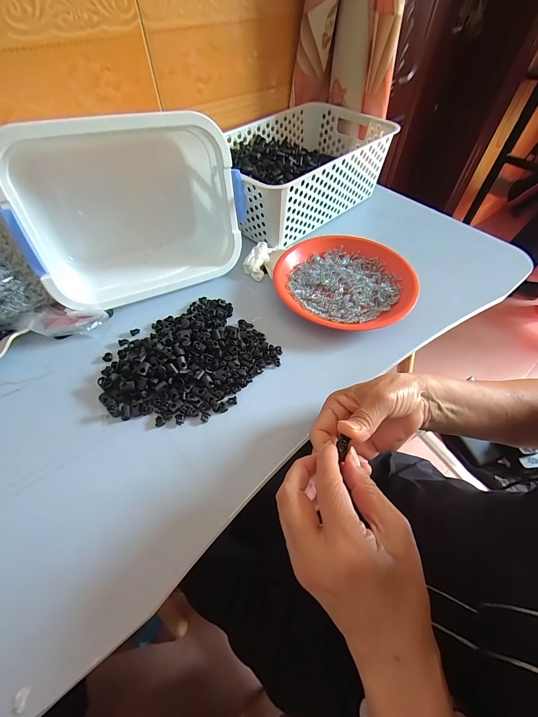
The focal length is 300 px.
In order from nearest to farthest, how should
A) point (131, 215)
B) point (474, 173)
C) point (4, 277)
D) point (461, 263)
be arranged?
point (4, 277), point (131, 215), point (461, 263), point (474, 173)

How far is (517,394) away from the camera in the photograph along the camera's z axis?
1.023ft

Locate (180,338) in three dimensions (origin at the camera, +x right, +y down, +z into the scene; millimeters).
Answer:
(-103, -24, 347)

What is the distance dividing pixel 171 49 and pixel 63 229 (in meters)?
0.286

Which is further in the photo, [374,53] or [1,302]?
[374,53]

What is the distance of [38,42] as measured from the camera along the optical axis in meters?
0.329

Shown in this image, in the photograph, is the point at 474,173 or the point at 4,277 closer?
the point at 4,277

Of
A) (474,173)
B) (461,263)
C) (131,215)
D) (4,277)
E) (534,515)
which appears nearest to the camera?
(534,515)

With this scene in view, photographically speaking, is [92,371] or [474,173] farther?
[474,173]

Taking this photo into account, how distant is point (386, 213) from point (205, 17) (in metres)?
0.388

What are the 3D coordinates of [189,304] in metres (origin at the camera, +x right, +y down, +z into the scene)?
(-0.112, -0.076, 0.420)

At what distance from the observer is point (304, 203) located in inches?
17.65

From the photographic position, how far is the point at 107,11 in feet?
1.142

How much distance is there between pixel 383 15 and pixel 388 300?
435 mm

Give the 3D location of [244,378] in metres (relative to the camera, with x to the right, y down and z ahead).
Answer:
(-0.028, 0.023, 0.342)

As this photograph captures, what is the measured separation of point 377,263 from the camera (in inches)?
17.81

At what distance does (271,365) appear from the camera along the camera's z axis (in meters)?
0.361

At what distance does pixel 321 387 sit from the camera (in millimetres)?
351

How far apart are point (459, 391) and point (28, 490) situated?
420mm

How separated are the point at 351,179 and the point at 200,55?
0.921 ft

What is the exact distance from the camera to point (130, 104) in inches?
16.39

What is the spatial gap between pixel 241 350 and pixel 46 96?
0.382 meters

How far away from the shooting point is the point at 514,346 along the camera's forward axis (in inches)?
47.36
